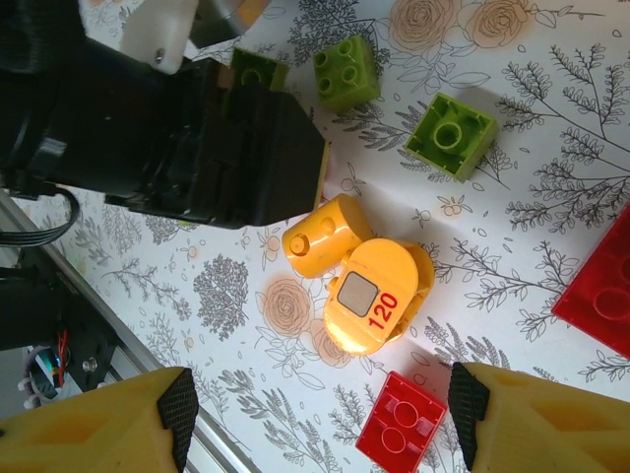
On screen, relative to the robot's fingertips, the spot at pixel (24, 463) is lower.
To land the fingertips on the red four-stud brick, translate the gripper 4 cm right, 10 cm down and 6 cm forward.
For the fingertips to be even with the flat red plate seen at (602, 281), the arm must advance 6 cm.
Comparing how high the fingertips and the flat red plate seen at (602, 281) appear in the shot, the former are lower.
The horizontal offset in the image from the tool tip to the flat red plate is 11 cm right.
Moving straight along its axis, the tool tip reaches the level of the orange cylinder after 12 cm.
